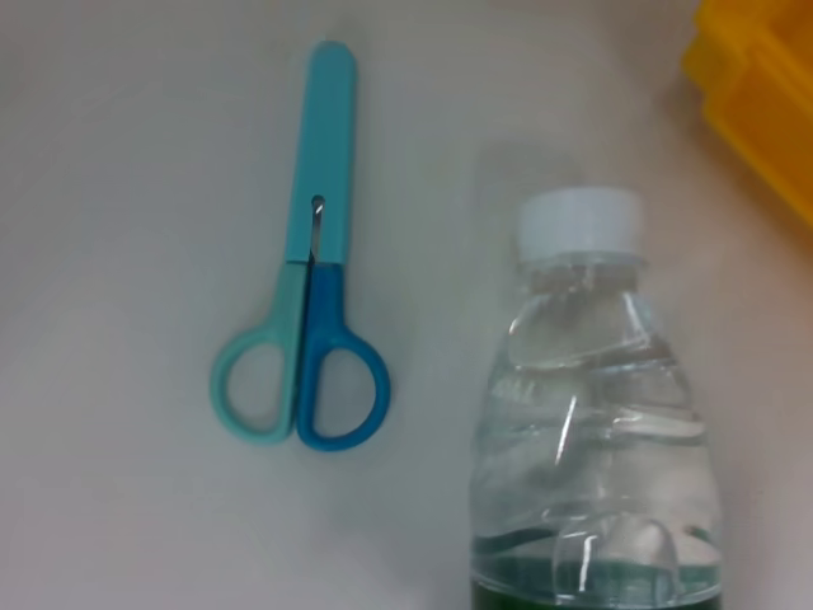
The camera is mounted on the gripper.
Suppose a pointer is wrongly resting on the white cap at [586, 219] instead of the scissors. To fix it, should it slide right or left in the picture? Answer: Left.
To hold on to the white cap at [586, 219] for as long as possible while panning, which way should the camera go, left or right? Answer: Right.
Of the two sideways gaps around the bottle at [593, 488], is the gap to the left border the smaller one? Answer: No.
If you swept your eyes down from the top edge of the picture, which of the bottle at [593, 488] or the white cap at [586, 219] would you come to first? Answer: The white cap.
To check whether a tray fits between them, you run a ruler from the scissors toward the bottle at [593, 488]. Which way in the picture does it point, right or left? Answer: Right.
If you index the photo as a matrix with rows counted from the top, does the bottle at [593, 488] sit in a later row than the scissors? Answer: Yes.
